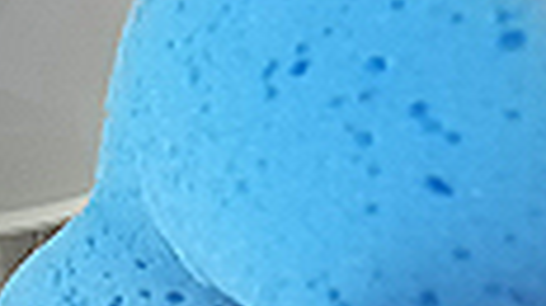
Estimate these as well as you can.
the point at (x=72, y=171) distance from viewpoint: 32.7 cm
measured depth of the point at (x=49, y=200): 32.4 cm
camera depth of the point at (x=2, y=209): 30.3 cm
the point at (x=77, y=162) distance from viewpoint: 32.6 cm
